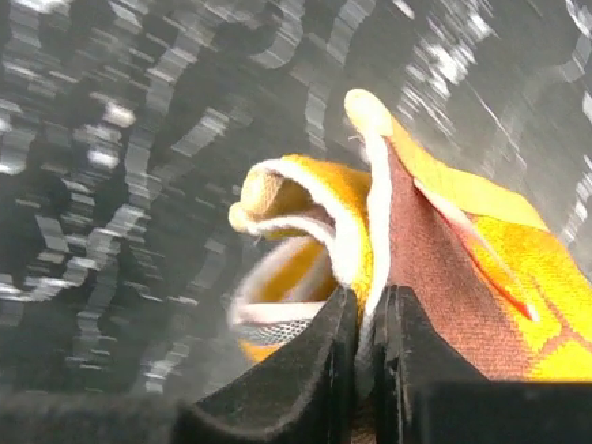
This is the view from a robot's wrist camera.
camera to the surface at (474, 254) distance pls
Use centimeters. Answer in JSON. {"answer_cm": 16.7}
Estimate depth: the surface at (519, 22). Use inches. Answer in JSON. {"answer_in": 10.7}
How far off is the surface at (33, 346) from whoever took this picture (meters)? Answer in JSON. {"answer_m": 0.314}
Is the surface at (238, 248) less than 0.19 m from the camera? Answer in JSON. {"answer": false}
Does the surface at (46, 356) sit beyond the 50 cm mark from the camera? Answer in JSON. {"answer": false}
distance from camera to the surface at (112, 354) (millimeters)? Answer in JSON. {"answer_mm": 308}
